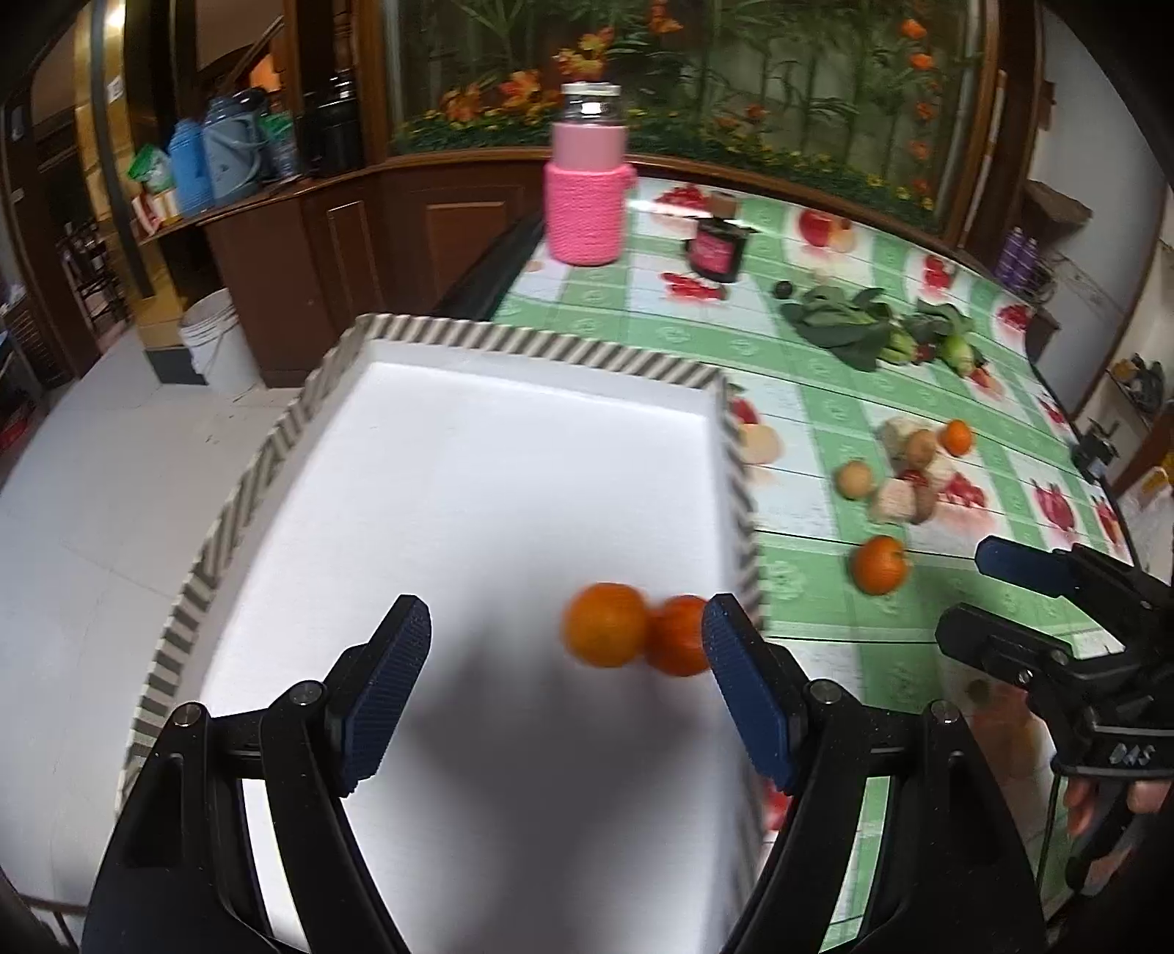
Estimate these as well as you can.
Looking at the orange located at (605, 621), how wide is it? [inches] Around 1.2 inches across.
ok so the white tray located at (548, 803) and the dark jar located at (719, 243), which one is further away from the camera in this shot The dark jar is further.
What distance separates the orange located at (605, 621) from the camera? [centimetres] Around 15.4 centimetres.
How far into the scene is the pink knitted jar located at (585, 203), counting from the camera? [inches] About 14.1 inches.
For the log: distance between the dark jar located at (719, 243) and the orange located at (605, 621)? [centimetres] They're about 38.7 centimetres apart.
